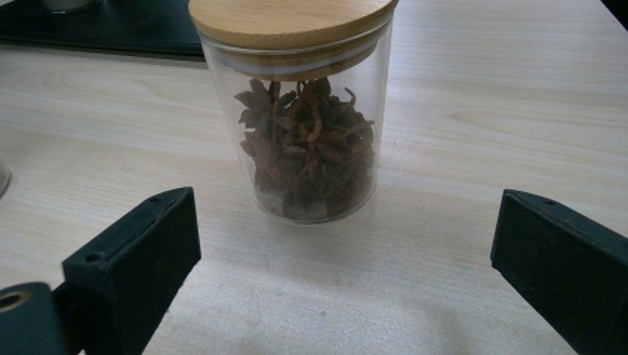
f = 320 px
How far away from the viewer does the spot at pixel (283, 163) sit (inches)? Number only. -> 4.7
Which one is deeper in the image, the spot at pixel (529, 71) or the spot at pixel (517, 181)? -> spot at pixel (529, 71)
depth check: the spot at pixel (529, 39) vs the spot at pixel (501, 190), which is farther -> spot at pixel (529, 39)
If I'm looking through this camera, how far away is the spot at pixel (119, 203) (inches)? Number only. -> 6.3
Estimate the true distance between the spot at pixel (529, 39) and the spot at pixel (517, 181). (Unit: inches) Number only. -> 6.3
